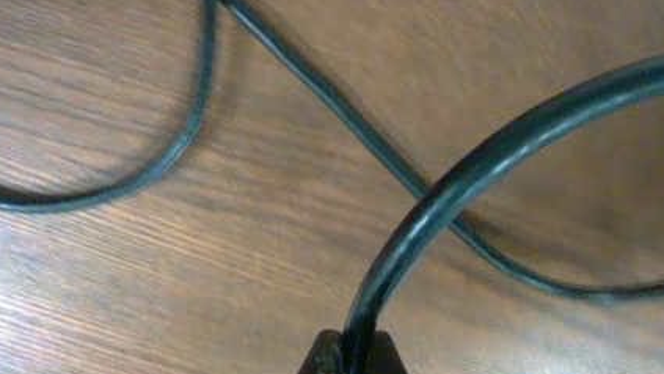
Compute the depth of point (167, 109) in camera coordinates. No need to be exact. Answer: roughly 19 cm
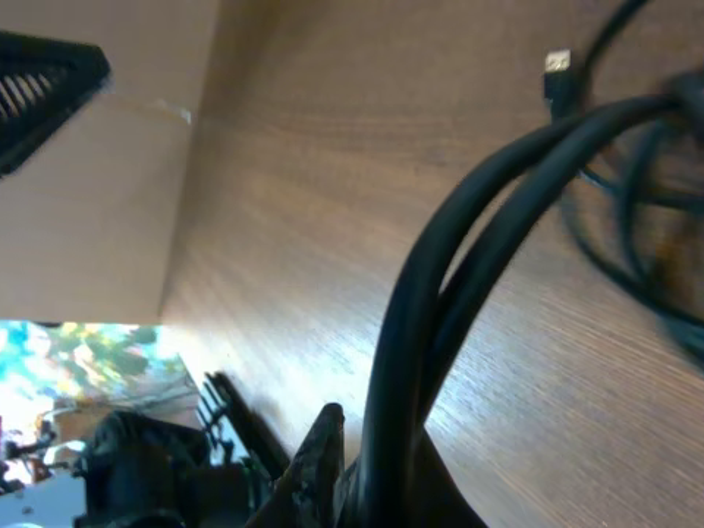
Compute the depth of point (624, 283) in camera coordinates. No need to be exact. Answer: roughly 23 cm
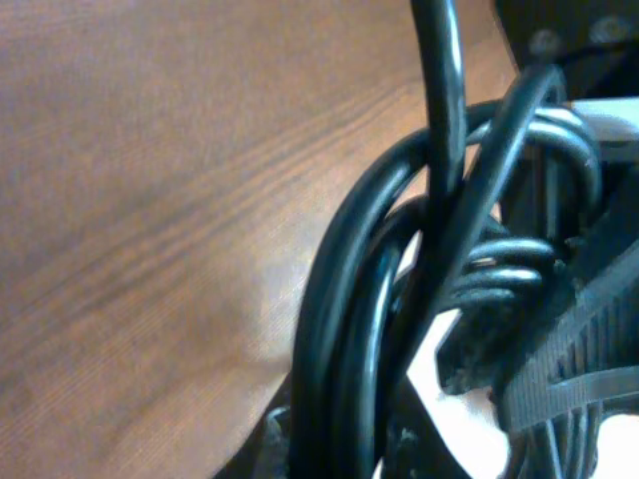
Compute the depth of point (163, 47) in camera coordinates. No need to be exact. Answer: roughly 33 cm
